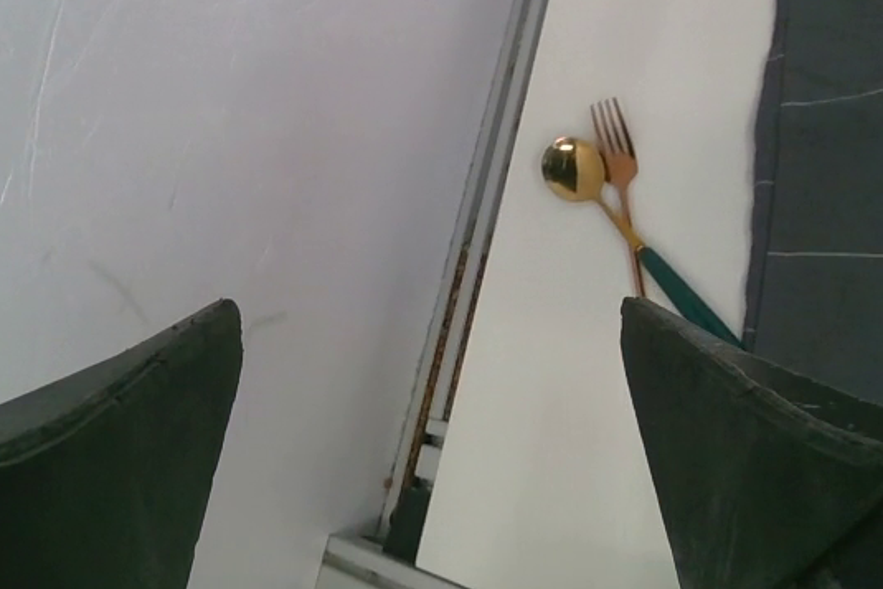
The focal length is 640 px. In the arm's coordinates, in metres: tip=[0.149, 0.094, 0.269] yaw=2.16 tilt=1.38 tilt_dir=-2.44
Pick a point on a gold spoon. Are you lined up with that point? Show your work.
Gold spoon: pixel (571, 165)
Going straight down, the gripper lands at: (683, 453)
Offset right in the image ≈ -0.036 m
Offset up in the image ≈ 0.184 m
Image right, in the arm's axes = (cos(yaw), sin(yaw)) = (cos(2.16), sin(2.16)) = (-0.556, 0.831)
Image up, in the arm's axes = (-sin(yaw), cos(yaw)) = (-0.831, -0.556)
Move = offset right * image right + offset up * image up = -0.036 * (-0.556, 0.831) + 0.184 * (-0.831, -0.556) = (-0.133, -0.132) m
Goal = tip + move = (0.149, 0.094) + (-0.133, -0.132) = (0.016, -0.038) m
Length of the move = sqrt((-0.133)^2 + (-0.132)^2) = 0.187 m
Lined up (within 0.02 m)? 0.187 >= 0.02, so no
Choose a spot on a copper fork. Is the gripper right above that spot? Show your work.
Copper fork: pixel (611, 132)
Going straight down, the gripper lands at: (683, 453)
Offset right in the image ≈ -0.011 m
Offset up in the image ≈ 0.216 m
Image right, in the arm's axes = (cos(yaw), sin(yaw)) = (cos(2.16), sin(2.16)) = (-0.556, 0.831)
Image up, in the arm's axes = (-sin(yaw), cos(yaw)) = (-0.831, -0.556)
Move = offset right * image right + offset up * image up = -0.011 * (-0.556, 0.831) + 0.216 * (-0.831, -0.556) = (-0.173, -0.129) m
Goal = tip + move = (0.149, 0.094) + (-0.173, -0.129) = (-0.024, -0.035) m
Length of the move = sqrt((-0.173)^2 + (-0.129)^2) = 0.216 m
Lined up (within 0.02 m)? 0.216 >= 0.02, so no
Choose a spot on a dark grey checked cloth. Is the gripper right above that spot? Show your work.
Dark grey checked cloth: pixel (854, 291)
Going straight down, the gripper lands at: (683, 453)
Offset right in the image ≈ 0.100 m
Offset up in the image ≈ 0.072 m
Image right, in the arm's axes = (cos(yaw), sin(yaw)) = (cos(2.16), sin(2.16)) = (-0.556, 0.831)
Image up, in the arm's axes = (-sin(yaw), cos(yaw)) = (-0.831, -0.556)
Move = offset right * image right + offset up * image up = 0.100 * (-0.556, 0.831) + 0.072 * (-0.831, -0.556) = (-0.115, 0.043) m
Goal = tip + move = (0.149, 0.094) + (-0.115, 0.043) = (0.034, 0.137) m
Length of the move = sqrt((-0.115)^2 + 0.043^2) = 0.123 m
Lined up (within 0.02 m)? 0.123 >= 0.02, so no
